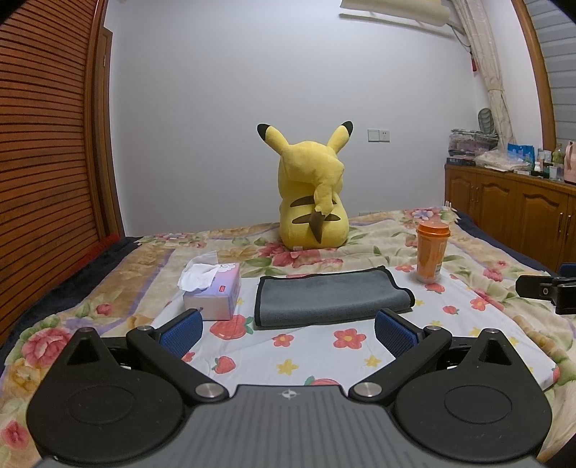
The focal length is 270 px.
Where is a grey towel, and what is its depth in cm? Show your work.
Position in the image: (313, 299)
Edges: (255, 303), (410, 290)
Size in pixels = sqrt((410 - 255)^2 + (303 - 290)^2) = 156 px
Physical size: about 30.1 cm
Distance from the camera = focal length * physical size / size in pixels = 270 * 30.1 / 156 = 52.1 cm
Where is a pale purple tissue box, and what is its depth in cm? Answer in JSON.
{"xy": [215, 302], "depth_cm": 47.1}
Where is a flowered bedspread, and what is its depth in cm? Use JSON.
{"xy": [133, 295], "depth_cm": 58.2}
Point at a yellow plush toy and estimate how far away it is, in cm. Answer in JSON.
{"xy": [313, 215], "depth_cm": 80.7}
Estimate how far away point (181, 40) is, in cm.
136.6
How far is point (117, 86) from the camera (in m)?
1.423
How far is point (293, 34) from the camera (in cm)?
143.9
